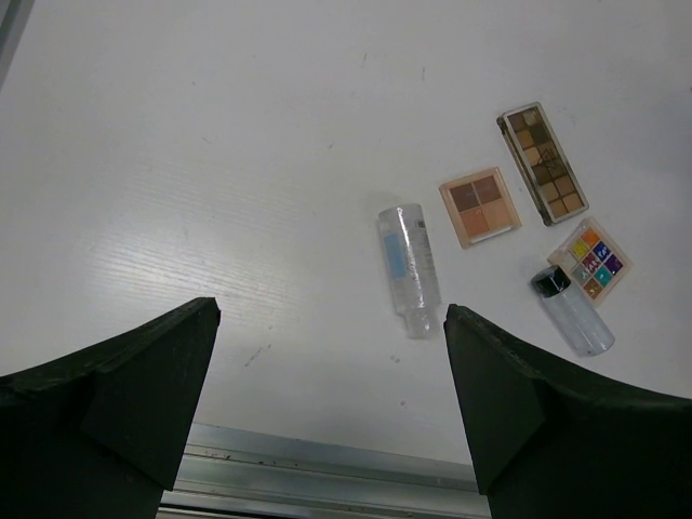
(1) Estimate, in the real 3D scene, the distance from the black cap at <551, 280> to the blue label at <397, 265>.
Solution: About 15.5 cm, straight-line.
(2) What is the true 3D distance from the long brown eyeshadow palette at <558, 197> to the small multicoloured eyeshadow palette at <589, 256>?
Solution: I get 7.1 cm.
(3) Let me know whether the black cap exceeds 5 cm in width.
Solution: no
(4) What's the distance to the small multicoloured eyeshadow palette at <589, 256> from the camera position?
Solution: Around 44.6 cm.
